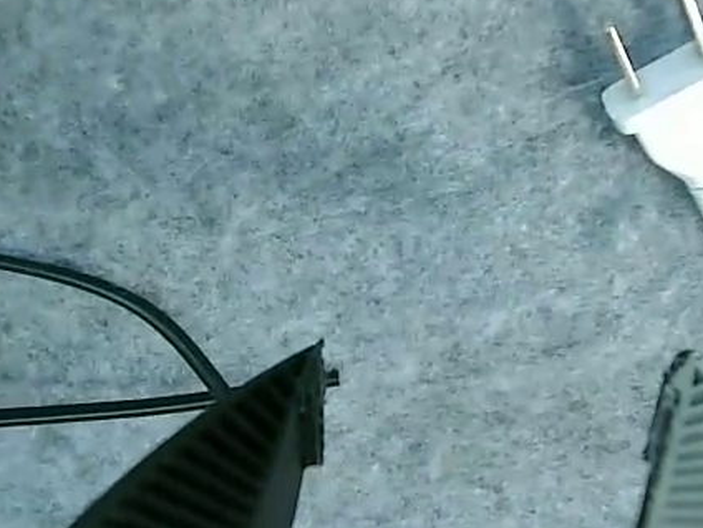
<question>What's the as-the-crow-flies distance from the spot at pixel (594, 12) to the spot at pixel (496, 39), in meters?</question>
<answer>0.020 m</answer>
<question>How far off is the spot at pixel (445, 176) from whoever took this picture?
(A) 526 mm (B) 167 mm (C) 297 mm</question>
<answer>B</answer>
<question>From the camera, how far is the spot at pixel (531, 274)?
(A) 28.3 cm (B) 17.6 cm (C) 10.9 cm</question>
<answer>B</answer>
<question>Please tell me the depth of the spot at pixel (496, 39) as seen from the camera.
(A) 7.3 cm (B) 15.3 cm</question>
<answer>B</answer>
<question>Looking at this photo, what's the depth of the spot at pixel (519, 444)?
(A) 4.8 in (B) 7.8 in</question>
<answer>B</answer>
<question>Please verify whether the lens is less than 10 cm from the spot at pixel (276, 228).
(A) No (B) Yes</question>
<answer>A</answer>
